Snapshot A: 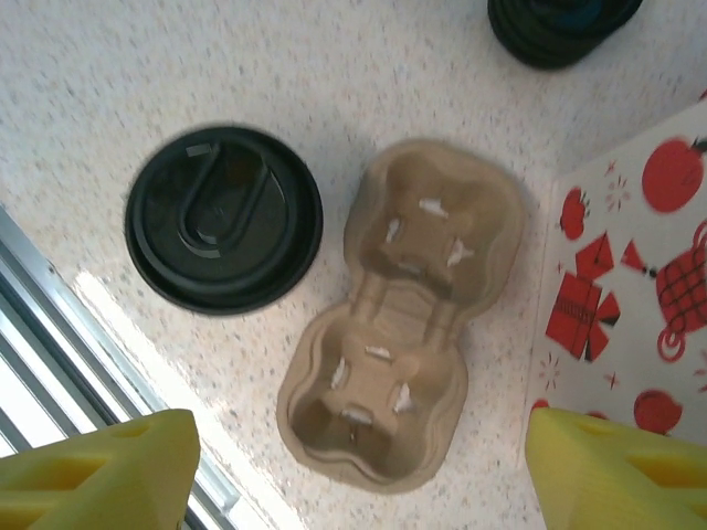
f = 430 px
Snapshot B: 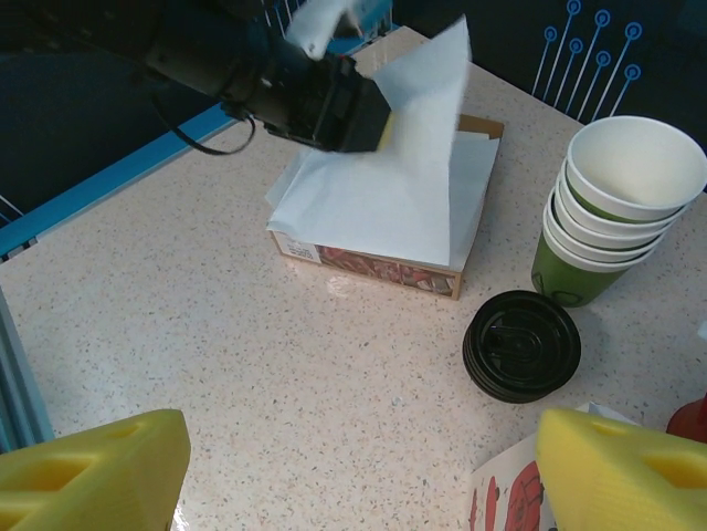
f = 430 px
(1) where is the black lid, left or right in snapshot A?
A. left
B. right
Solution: A
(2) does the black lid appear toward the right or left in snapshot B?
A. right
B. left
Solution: A
